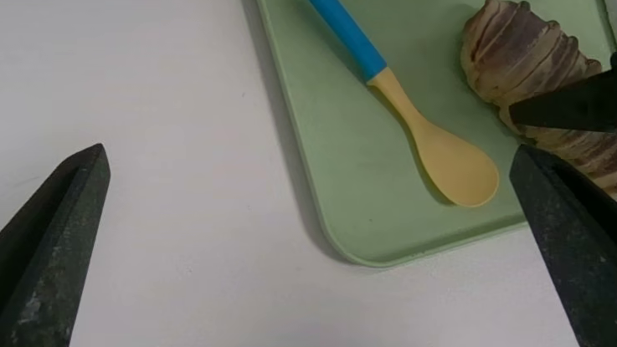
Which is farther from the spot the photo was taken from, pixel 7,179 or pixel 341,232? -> pixel 341,232
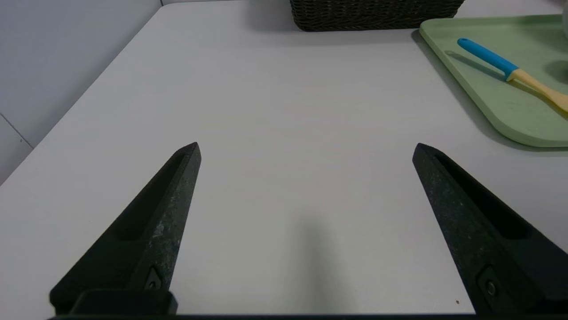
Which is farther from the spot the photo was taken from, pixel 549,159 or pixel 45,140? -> pixel 45,140
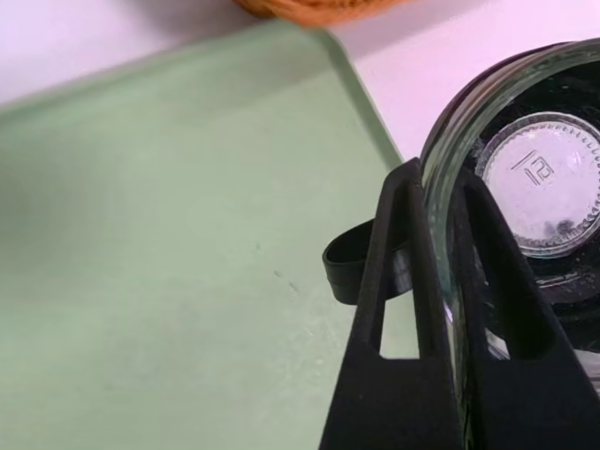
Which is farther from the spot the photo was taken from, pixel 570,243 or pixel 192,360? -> pixel 192,360
